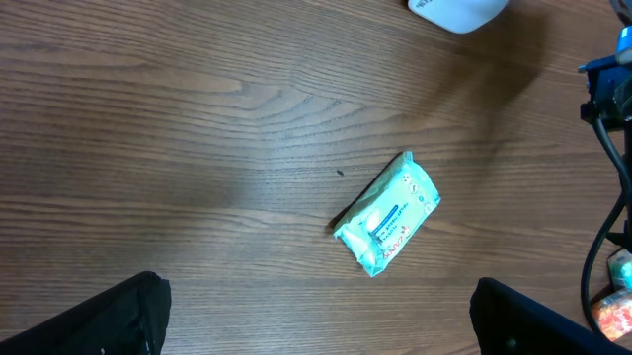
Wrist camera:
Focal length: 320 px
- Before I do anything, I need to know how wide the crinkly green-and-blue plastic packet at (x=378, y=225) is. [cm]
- About 6.8 centimeters, judging by the image.
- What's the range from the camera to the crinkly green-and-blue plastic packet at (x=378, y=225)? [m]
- About 0.336 meters from the camera.
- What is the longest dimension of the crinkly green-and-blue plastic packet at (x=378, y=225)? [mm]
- Roughly 120 millimeters at its longest.
